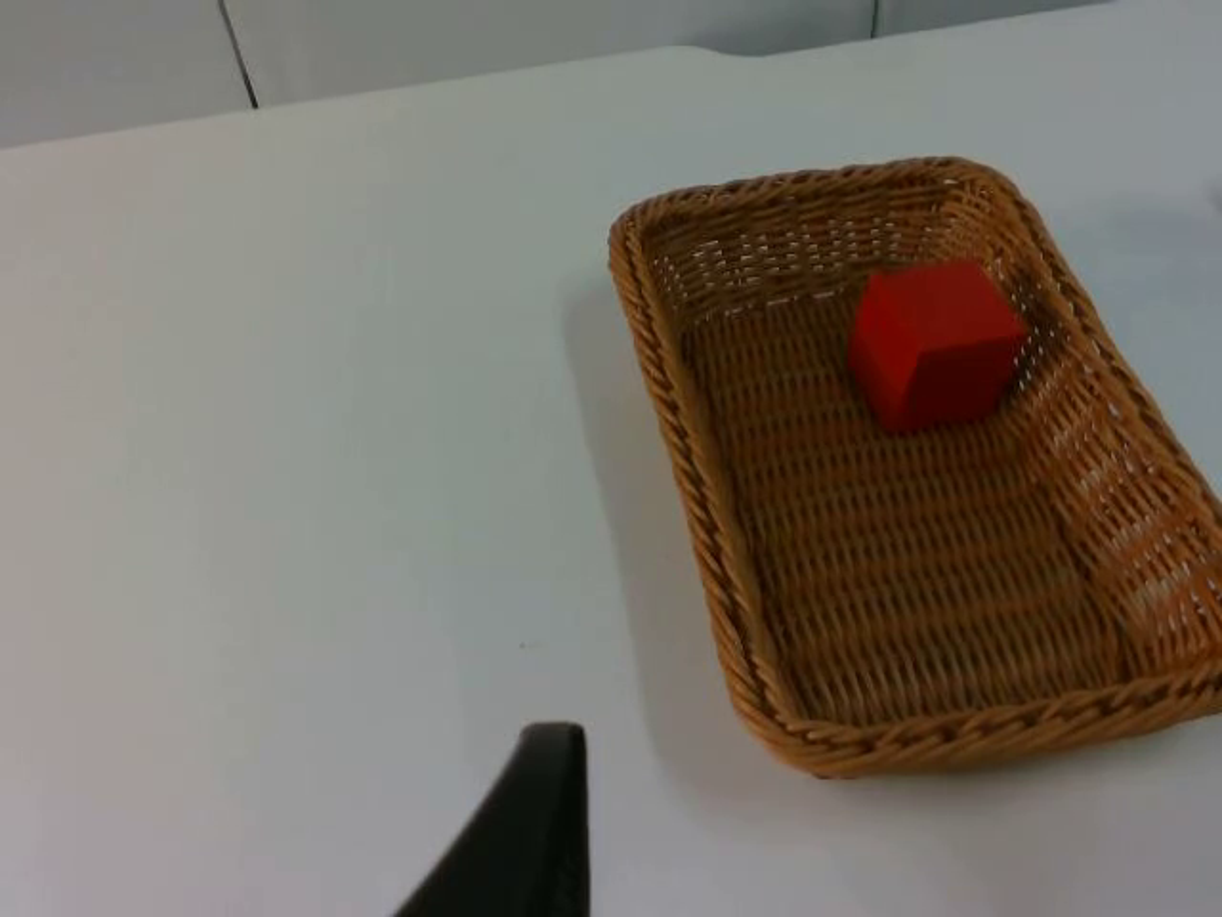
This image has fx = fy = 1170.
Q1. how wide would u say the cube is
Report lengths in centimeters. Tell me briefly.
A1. Probably around 7.5cm.

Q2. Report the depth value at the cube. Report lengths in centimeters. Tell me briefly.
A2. 46.8cm from the camera.

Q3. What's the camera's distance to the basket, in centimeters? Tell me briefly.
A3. Somewhere near 45.7cm.

